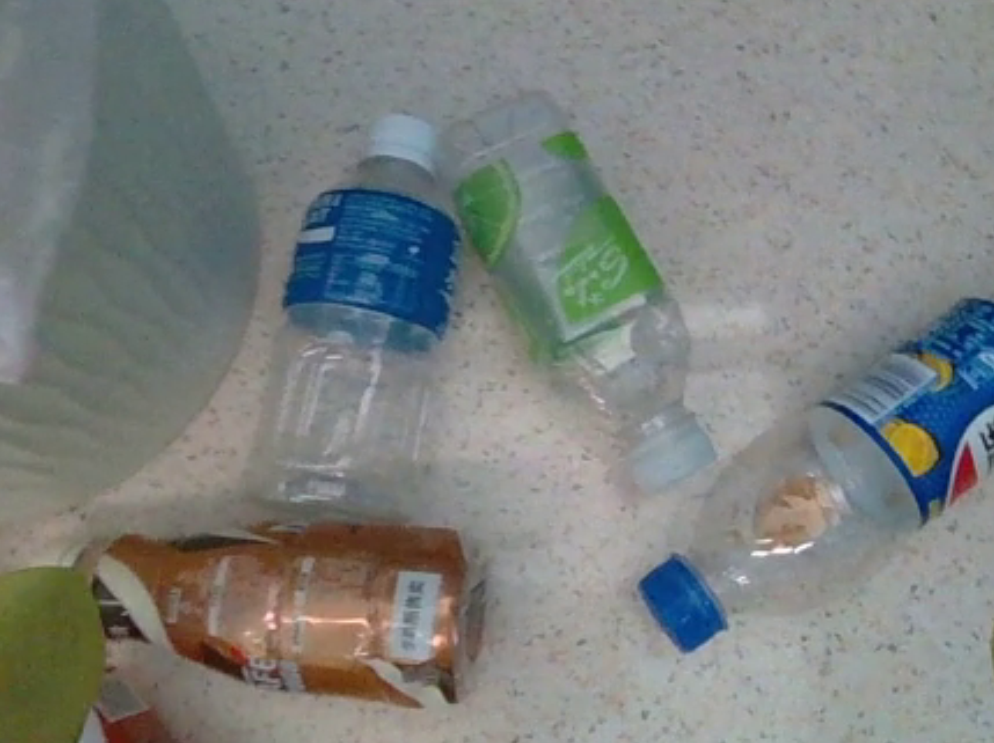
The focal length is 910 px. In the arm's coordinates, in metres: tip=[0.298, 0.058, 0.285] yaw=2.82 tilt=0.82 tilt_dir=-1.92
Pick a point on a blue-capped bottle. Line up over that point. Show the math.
Blue-capped bottle: pixel (802, 515)
Going straight down, the gripper lands at: (523, 616)
Gap right in the image: about 0.096 m
Gap up in the image: about 0.033 m
Image right, in the arm's axes = (cos(yaw), sin(yaw)) = (cos(2.82), sin(2.82)) = (-0.949, 0.316)
Image up, in the arm's axes = (-sin(yaw), cos(yaw)) = (-0.316, -0.949)
Move = gap right * image right + gap up * image up = 0.096 * (-0.949, 0.316) + 0.033 * (-0.316, -0.949) = (-0.102, -0.001) m
Goal = tip + move = (0.298, 0.058) + (-0.102, -0.001) = (0.196, 0.057) m
Distance to move = sqrt((-0.102)^2 + (-0.001)^2) = 0.102 m
Lined up before the move (within 0.02 m)? 0.102 >= 0.02, so no
